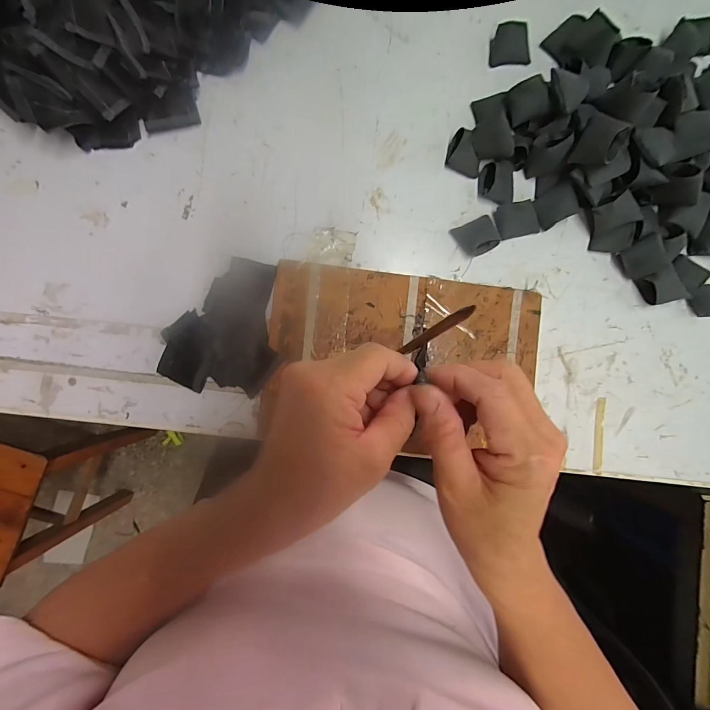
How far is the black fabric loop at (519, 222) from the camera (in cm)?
37.3
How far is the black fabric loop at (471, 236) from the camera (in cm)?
37.0
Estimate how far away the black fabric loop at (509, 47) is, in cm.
38.3
